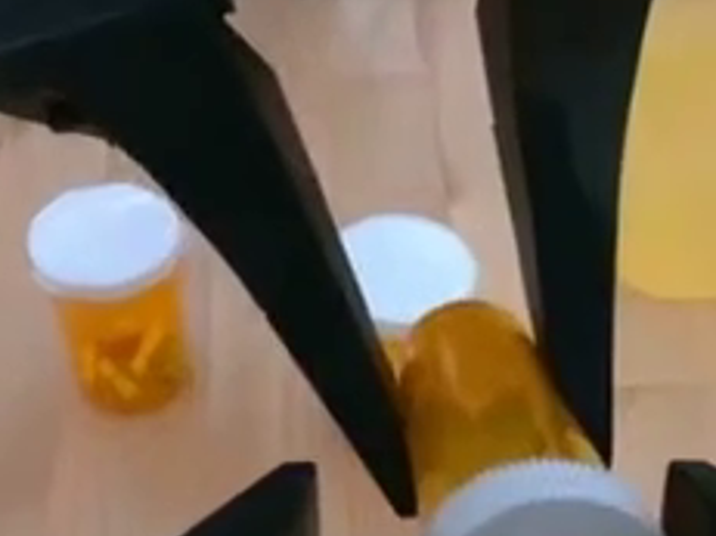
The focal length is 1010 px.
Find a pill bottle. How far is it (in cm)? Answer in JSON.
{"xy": [110, 240], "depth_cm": 29.9}
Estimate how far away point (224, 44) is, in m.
0.117
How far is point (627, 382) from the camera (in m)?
0.353
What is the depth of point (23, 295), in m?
0.370
